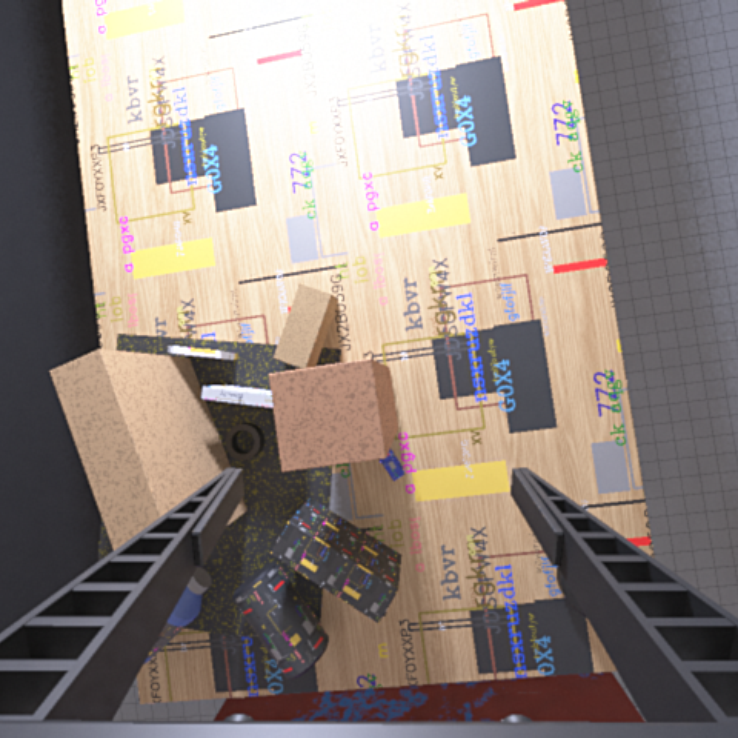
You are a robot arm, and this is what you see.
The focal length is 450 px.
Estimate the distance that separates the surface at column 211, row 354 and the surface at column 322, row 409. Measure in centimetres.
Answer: 26.3 cm
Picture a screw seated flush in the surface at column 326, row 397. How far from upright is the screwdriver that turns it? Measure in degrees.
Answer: 0°
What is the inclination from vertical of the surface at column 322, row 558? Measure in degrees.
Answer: 90°
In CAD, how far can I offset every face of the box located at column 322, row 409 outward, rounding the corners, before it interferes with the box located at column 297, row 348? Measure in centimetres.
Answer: 1.9 cm
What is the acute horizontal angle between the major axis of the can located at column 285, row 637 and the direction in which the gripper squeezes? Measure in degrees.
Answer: 53°
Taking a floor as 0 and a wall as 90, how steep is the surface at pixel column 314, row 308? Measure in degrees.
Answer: 0°
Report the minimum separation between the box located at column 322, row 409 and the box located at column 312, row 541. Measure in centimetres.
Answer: 8.8 cm
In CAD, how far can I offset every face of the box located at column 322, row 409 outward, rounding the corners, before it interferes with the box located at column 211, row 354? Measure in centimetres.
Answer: 12.7 cm
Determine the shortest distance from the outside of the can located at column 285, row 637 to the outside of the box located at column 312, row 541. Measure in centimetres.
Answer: 4.3 cm
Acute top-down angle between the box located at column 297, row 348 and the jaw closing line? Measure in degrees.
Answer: 70°
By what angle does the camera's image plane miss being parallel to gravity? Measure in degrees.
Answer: 84°
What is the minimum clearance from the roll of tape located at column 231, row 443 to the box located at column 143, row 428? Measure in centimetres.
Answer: 1.2 cm
